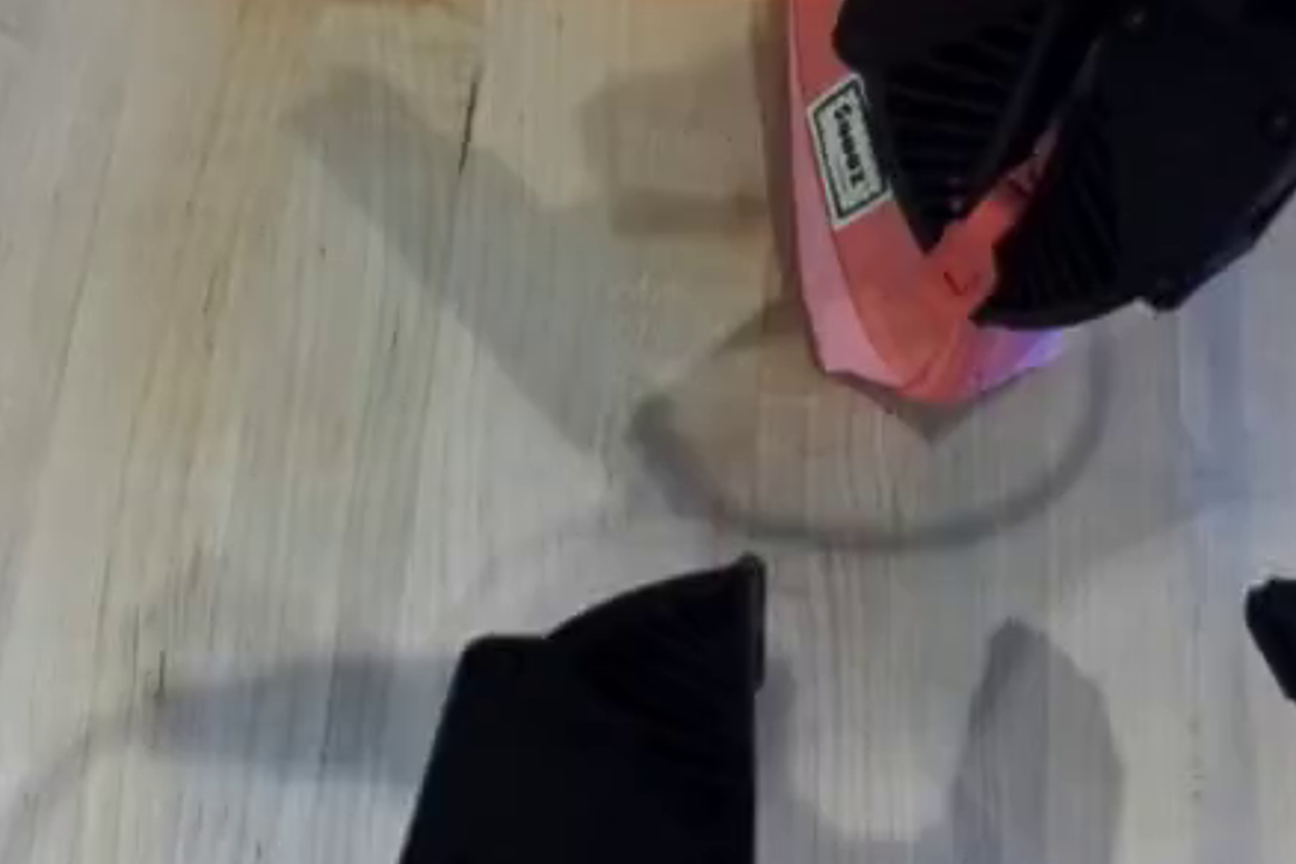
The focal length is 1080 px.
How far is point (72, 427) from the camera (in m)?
0.276
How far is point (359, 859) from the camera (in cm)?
26.7
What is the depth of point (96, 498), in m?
0.273
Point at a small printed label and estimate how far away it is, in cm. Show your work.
Position in the image: (841, 131)
Edge pixels: (829, 91), (862, 214)
Size in pixels = sqrt((862 - 829)^2 + (214 - 91)^2) = 127 px
Physical size: about 3.6 cm
Depth = focal length * physical size / size in pixels = 1080 * 3.6 / 127 = 30.6 cm
